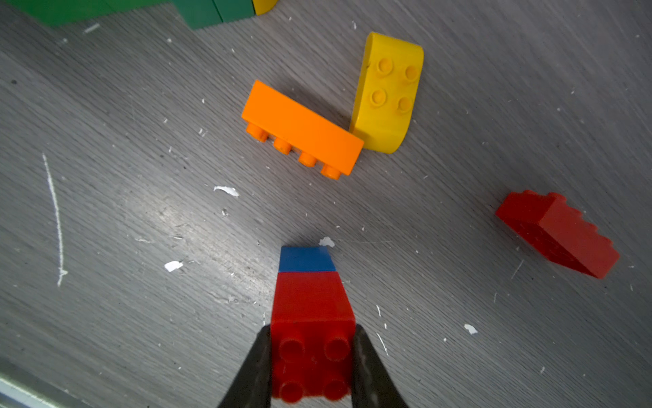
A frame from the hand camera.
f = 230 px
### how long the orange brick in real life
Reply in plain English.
Judging from the image, the orange brick is about 6.1 cm long.

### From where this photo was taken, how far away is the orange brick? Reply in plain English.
The distance between the lens and the orange brick is 11.4 cm.

